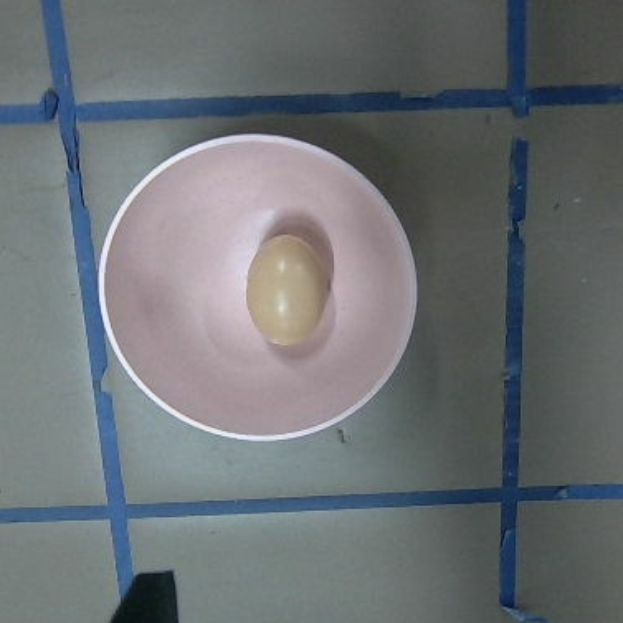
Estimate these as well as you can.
**Question:** Would the egg at pixel (286, 291) slide through a gap that the pink bowl at pixel (184, 238) only barely fits through?
**Answer:** Yes

**Question:** If held right in front of the wrist camera, which would block less of the view, the pink bowl at pixel (184, 238) or the egg at pixel (286, 291)?
**Answer:** The egg

**Question:** If air were blown at the pink bowl at pixel (184, 238) from the outside inward toward the photo's middle, which way would the pink bowl at pixel (184, 238) be pushed, left or right?
**Answer:** Right

